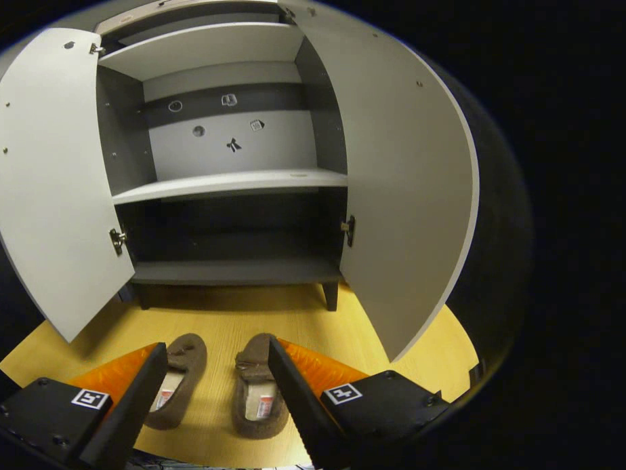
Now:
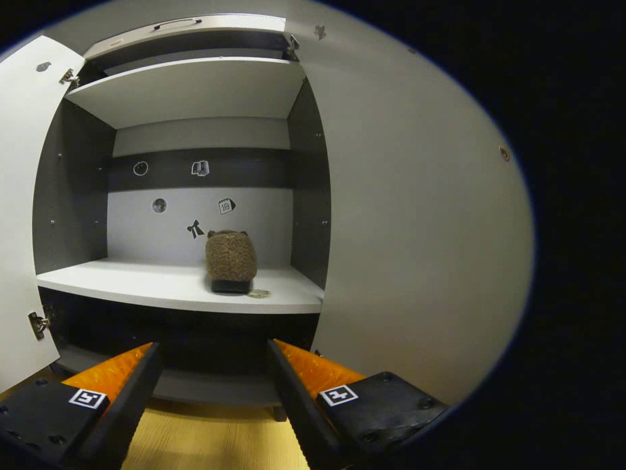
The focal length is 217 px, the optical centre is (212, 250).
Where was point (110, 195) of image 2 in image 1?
[150, 131]
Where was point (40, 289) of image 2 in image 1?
[117, 207]
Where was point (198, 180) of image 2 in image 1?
[228, 109]
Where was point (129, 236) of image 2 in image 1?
[175, 158]
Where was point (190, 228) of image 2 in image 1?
[228, 144]
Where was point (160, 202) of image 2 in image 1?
[199, 128]
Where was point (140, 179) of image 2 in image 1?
[176, 114]
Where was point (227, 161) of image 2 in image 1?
[251, 93]
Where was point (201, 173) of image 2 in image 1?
[230, 104]
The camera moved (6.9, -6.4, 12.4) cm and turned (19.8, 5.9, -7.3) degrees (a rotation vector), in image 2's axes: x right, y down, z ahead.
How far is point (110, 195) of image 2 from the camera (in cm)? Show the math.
Match in image 1: (150, 131)
Lens distortion: too large to triangulate
Estimated depth ≈ 53.4 cm
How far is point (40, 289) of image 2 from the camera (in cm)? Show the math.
Match in image 1: (117, 207)
Lens distortion: too large to triangulate
Estimated depth ≈ 30.8 cm
